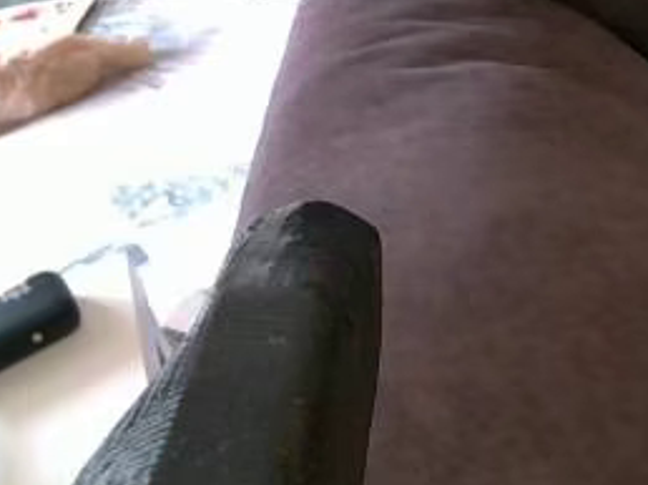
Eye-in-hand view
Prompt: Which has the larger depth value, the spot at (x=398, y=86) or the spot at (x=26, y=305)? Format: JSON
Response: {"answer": "spot at (x=26, y=305)"}

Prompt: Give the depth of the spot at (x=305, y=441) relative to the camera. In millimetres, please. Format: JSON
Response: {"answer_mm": 64}

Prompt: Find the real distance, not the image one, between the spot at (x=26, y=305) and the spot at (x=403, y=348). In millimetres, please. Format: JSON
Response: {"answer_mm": 533}

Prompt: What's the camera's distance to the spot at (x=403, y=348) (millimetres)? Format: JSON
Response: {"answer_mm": 376}

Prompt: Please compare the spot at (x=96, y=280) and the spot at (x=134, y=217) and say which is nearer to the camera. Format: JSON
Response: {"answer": "spot at (x=96, y=280)"}

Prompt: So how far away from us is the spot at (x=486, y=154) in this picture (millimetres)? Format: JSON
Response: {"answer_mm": 483}

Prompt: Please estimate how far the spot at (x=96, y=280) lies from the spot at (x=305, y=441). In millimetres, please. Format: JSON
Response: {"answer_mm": 850}

